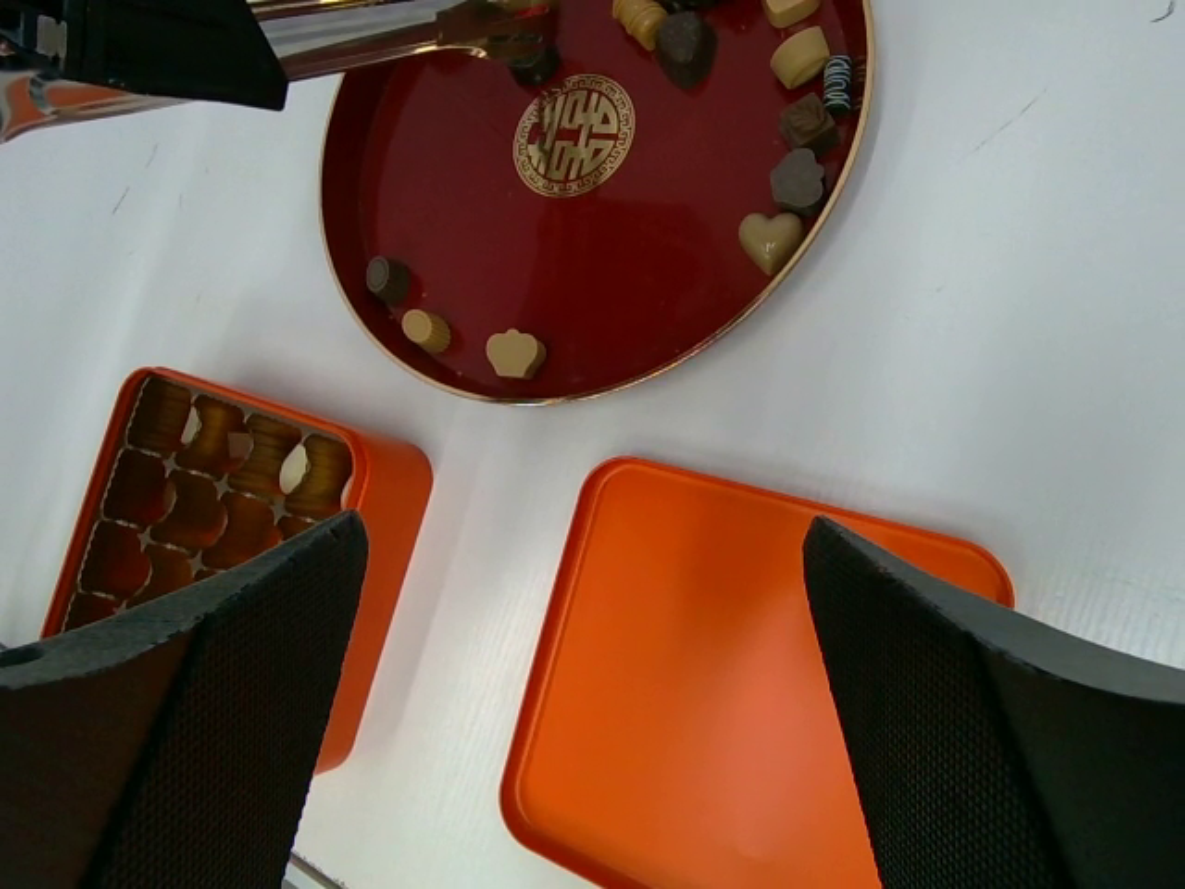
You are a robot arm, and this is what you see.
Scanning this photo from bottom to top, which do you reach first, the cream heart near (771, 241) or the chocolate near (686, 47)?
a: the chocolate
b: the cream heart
b: the cream heart
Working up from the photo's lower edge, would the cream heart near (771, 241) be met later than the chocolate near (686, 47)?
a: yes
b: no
b: no
